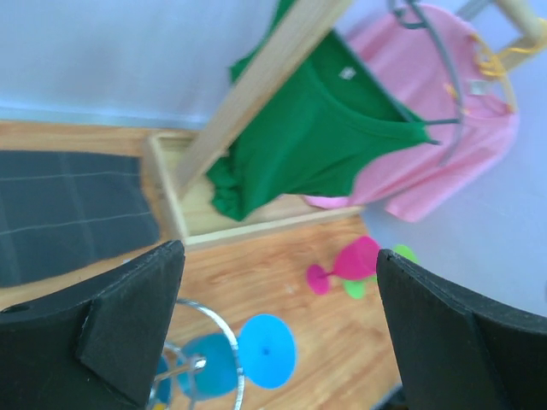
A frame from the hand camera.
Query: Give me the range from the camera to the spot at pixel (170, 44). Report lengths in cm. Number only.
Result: 57.3
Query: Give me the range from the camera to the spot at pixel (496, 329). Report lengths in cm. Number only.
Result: 6.5
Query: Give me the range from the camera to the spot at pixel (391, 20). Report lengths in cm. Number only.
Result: 66.8
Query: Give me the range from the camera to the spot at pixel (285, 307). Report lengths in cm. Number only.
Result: 69.6
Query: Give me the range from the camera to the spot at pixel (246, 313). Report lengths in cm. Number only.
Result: 63.5
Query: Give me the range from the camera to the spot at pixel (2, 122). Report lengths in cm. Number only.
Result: 53.2
